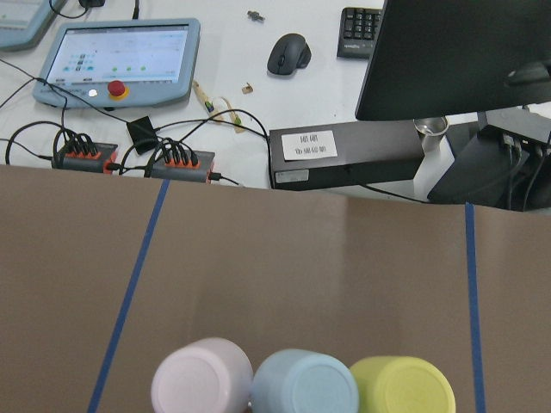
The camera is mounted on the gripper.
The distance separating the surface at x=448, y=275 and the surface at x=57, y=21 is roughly 93.2 centimeters.
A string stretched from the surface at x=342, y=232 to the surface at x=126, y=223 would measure 27.9 centimeters.
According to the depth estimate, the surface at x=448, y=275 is 46.7 centimeters from the camera.
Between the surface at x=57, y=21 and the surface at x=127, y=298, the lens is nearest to the surface at x=127, y=298.
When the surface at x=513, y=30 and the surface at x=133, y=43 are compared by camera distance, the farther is the surface at x=133, y=43.
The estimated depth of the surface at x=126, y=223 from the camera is 51.9 centimeters.
